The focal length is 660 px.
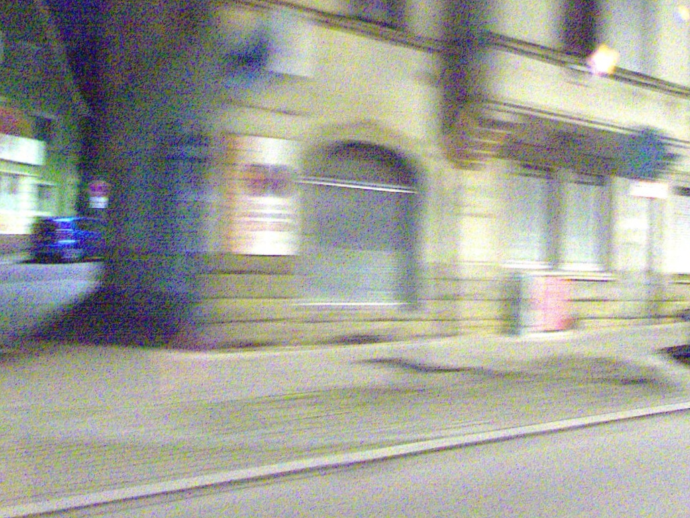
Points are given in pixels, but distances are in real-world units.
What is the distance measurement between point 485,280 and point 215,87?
5.17 meters

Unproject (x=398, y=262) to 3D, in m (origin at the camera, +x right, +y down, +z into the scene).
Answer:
(0.84, 0.05, 10.31)

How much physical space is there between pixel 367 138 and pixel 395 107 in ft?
2.23

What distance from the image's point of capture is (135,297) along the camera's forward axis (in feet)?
39.2

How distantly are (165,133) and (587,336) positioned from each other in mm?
7499

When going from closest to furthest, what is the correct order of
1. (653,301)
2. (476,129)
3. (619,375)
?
1. (619,375)
2. (476,129)
3. (653,301)

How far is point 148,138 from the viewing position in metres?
11.8

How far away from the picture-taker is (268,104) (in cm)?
879

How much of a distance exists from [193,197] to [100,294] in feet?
15.8

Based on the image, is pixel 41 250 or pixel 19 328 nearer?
pixel 19 328

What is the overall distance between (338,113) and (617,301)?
21.8 ft

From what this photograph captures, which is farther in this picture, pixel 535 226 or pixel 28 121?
pixel 28 121

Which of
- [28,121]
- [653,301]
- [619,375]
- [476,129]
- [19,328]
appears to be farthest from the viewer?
[28,121]

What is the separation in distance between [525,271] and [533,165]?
6.52 feet

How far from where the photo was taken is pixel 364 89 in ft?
31.3

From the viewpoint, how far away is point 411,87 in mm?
10006

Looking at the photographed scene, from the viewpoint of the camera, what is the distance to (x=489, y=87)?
979cm

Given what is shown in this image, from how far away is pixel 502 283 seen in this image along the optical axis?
10898 millimetres

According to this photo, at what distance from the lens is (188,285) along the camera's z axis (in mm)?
9173

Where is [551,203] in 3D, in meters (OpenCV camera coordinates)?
(3.67, -0.94, 11.66)

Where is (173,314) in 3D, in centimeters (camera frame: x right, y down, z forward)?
(-267, 82, 1039)

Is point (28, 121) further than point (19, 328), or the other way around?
point (28, 121)

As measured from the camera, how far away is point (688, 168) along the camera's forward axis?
528 inches
